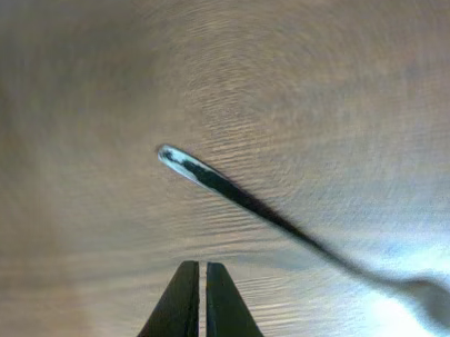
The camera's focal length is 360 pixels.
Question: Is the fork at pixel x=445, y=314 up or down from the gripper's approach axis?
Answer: down

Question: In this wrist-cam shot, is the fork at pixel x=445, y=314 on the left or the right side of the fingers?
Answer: right

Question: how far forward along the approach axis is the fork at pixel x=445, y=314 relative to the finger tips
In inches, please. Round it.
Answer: 2in

